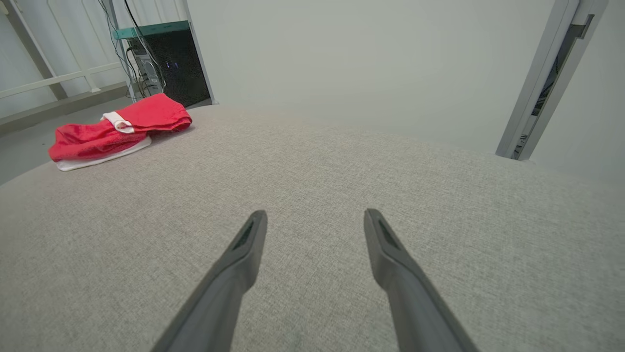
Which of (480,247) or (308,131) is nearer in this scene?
(480,247)

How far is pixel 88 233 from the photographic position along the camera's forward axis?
0.207 m

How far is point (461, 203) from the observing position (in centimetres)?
20.2

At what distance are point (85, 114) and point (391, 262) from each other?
214.7 cm

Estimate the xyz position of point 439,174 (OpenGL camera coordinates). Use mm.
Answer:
(127, 1, -240)

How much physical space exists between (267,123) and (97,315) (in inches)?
12.24

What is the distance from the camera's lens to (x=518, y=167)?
24.6 cm

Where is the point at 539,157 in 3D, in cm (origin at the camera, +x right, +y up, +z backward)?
(44.8, 3.5, -45.9)

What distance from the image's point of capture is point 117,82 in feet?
5.842

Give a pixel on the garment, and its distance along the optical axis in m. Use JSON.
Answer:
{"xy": [117, 130], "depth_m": 0.324}

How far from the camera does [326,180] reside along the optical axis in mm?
237

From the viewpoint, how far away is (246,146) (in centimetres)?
31.3

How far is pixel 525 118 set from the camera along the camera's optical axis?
443mm

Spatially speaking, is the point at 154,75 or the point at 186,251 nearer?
the point at 186,251

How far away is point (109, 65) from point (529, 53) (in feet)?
7.611

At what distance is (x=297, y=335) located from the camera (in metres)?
0.127

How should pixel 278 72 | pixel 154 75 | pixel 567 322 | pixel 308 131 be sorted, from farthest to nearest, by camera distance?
1. pixel 154 75
2. pixel 278 72
3. pixel 308 131
4. pixel 567 322

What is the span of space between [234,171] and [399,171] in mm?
174
